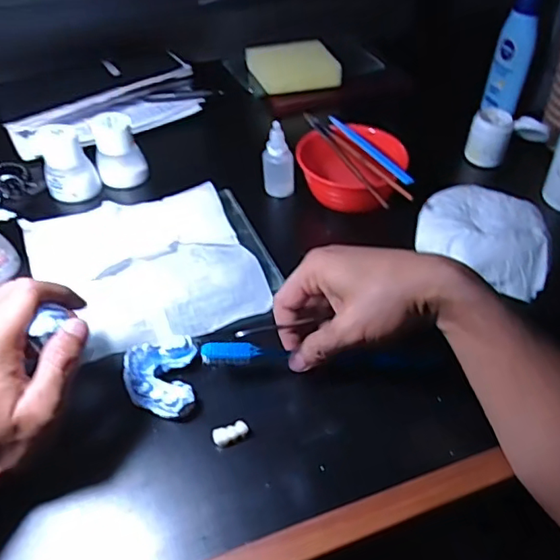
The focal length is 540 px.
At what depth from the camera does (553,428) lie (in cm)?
31.8

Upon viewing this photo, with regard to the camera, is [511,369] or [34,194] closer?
[511,369]

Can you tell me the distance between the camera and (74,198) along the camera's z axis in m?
0.588

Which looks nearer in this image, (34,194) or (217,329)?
(217,329)

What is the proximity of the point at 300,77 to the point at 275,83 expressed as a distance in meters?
0.035

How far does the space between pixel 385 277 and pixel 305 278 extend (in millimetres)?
63

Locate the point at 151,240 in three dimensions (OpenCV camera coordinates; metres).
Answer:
(-0.116, -0.033, 0.520)

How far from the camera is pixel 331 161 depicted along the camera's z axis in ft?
1.933

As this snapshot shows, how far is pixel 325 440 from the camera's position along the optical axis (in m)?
0.389

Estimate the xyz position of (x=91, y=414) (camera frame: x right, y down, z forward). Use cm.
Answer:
(-13.9, 10.3, 40.5)

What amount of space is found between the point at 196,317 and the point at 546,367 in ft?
0.926

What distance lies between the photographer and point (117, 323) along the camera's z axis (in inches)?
18.07

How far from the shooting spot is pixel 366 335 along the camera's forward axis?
1.183 ft

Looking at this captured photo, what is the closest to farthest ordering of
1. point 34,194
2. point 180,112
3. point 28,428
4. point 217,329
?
point 28,428, point 217,329, point 34,194, point 180,112

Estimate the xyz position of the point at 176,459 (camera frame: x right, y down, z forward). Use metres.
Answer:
(-0.073, 0.131, 0.381)

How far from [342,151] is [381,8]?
1.084ft

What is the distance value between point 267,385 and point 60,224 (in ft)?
0.808

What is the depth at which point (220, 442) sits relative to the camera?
0.383 metres

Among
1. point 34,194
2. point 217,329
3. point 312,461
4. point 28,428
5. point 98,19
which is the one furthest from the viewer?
point 98,19

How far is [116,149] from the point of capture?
0.594 meters

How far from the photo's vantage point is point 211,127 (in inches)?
30.31

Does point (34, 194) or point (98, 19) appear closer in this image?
point (34, 194)

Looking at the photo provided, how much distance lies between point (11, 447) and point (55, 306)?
91 millimetres
